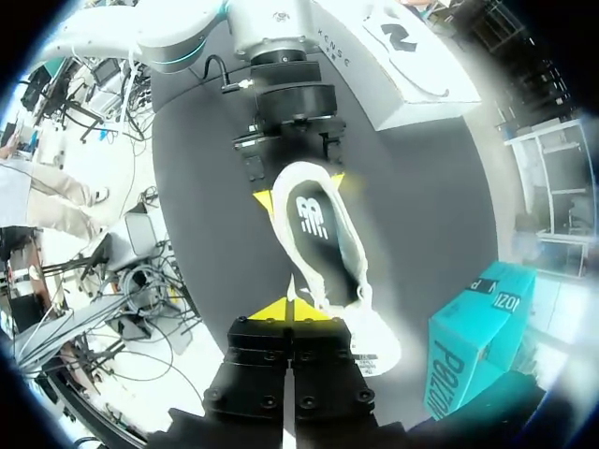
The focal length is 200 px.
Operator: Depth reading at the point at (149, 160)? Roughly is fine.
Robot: Approximately 1.00 m.
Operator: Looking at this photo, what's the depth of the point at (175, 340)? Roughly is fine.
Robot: About 0.76 m from the camera.
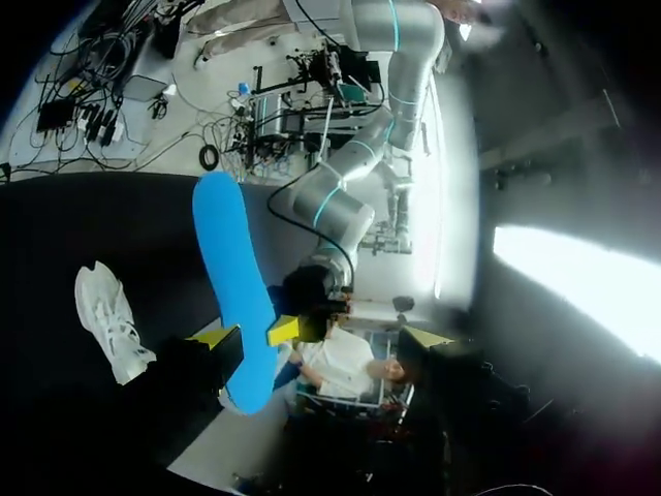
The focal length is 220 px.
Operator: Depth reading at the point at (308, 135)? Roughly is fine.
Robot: Approximately 2.25 m.
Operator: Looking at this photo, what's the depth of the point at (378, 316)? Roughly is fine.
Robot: About 4.77 m from the camera.
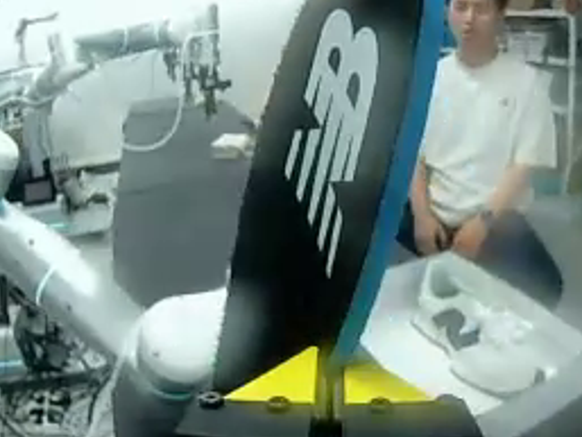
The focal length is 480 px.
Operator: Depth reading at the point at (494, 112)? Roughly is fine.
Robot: Approximately 1.34 m.
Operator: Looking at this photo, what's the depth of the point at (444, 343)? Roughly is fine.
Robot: About 0.75 m from the camera.
